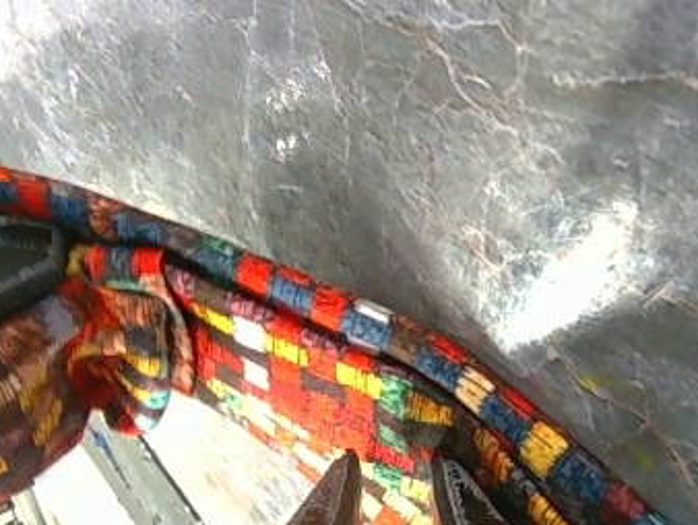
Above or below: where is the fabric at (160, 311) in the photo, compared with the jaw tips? above
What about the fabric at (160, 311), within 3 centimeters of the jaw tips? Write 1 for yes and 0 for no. 0
